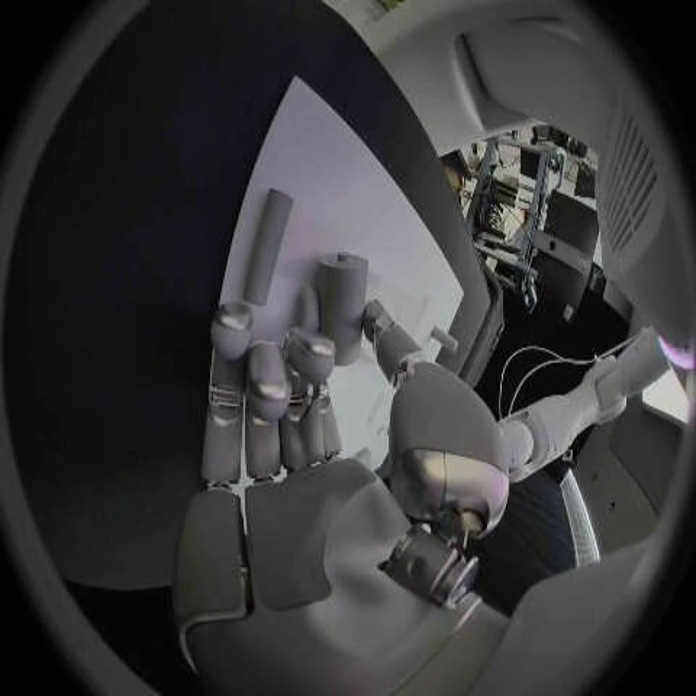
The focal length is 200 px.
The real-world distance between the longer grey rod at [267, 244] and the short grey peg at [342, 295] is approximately 0.054 metres.
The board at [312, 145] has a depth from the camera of 0.096 metres.
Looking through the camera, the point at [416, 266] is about 0.211 metres away.
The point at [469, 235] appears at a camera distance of 0.286 metres.
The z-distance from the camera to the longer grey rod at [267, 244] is 0.090 metres.
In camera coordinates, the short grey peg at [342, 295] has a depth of 0.125 metres.
